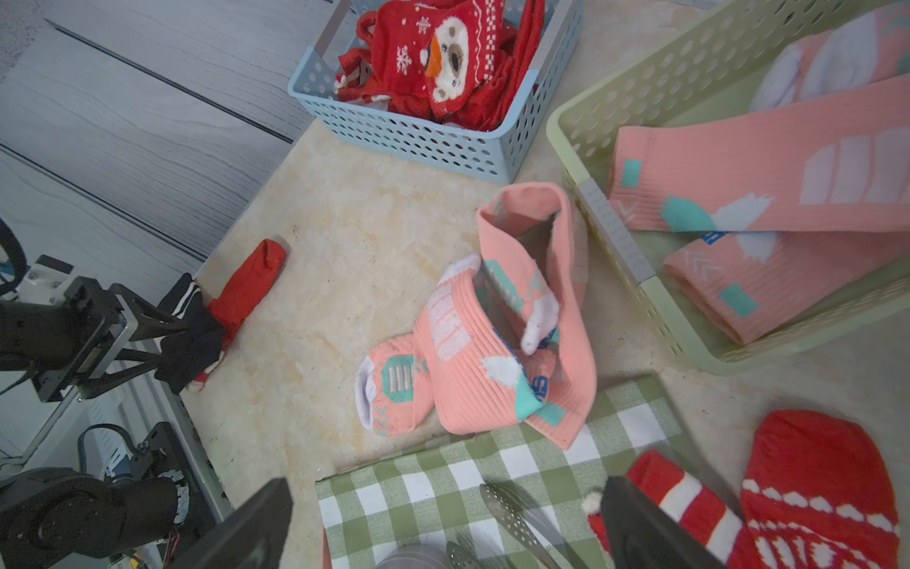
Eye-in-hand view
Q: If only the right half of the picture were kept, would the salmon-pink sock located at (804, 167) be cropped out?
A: no
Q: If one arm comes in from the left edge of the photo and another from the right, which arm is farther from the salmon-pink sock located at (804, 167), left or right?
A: left
